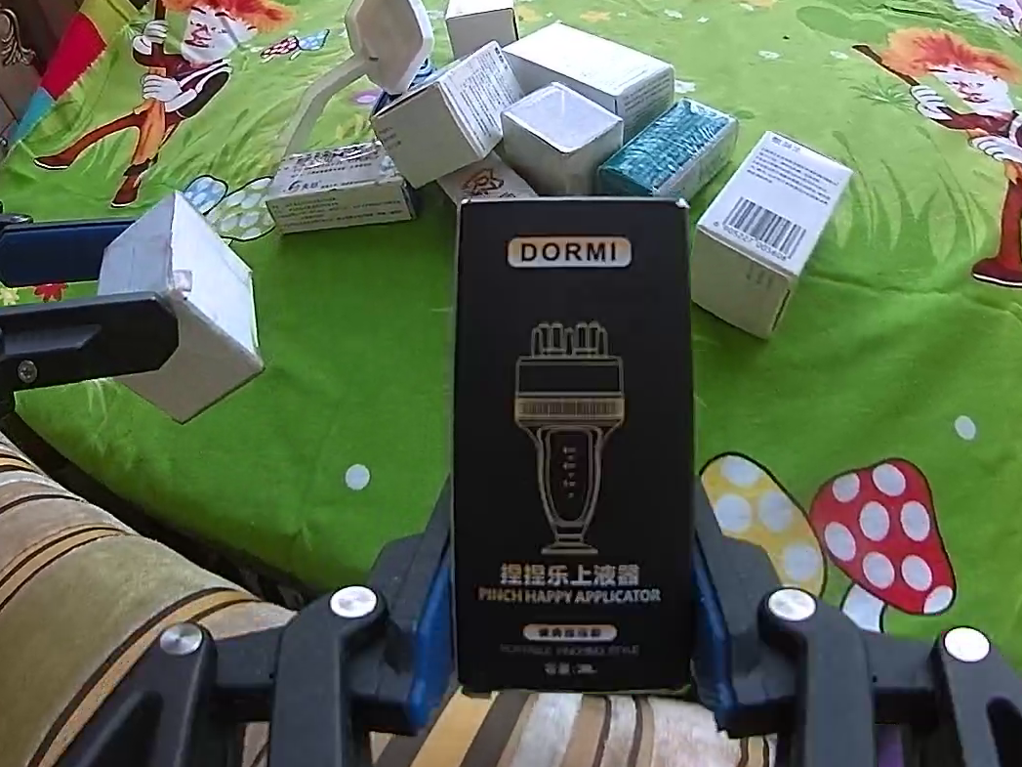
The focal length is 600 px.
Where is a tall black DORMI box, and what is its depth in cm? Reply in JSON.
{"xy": [574, 439], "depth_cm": 9.1}
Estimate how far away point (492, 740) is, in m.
0.125
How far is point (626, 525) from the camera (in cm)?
8.9
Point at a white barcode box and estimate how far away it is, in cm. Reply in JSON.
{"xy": [772, 229], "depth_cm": 19.8}
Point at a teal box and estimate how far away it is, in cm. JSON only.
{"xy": [670, 150], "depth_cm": 24.1}
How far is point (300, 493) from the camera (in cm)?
20.0
